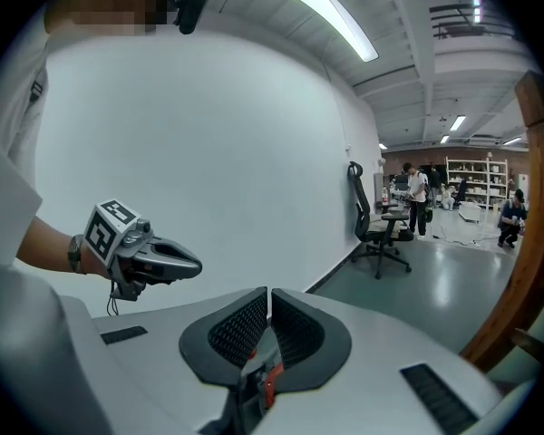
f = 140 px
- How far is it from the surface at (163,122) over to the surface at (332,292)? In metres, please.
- That's roughly 1.654 m.
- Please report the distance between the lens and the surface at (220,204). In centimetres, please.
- 63.8 cm from the camera.
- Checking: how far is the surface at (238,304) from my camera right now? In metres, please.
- 0.082 m or so.
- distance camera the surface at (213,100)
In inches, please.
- It's roughly 21.5 in from the lens.
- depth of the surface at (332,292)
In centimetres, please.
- Approximately 110.7 cm.
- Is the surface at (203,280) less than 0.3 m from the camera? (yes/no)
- no
